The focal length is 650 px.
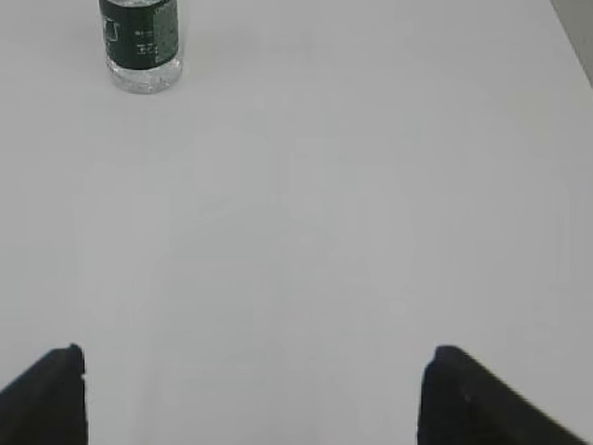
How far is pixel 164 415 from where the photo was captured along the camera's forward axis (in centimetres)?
34.9

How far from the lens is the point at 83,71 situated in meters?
0.518

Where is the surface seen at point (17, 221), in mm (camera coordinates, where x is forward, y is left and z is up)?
(418, 184, 1)

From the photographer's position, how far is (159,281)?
1.321 feet

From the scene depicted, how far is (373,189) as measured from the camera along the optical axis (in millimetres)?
473

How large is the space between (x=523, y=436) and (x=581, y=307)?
37.6cm

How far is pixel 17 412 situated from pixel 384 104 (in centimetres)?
47.4

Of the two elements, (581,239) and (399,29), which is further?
(399,29)

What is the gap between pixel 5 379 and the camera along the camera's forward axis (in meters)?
0.351

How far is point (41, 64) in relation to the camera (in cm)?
51.7

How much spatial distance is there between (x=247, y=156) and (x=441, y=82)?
0.191 meters

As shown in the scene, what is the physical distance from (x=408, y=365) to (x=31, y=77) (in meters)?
0.361

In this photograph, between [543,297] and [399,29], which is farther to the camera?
[399,29]

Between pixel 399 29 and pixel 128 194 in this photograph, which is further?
pixel 399 29

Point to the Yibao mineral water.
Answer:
(138,23)

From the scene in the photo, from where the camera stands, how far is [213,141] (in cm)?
48.6

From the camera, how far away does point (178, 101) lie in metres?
0.510

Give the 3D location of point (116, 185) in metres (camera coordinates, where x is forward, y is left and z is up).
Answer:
(0.448, 0.126, 0.026)
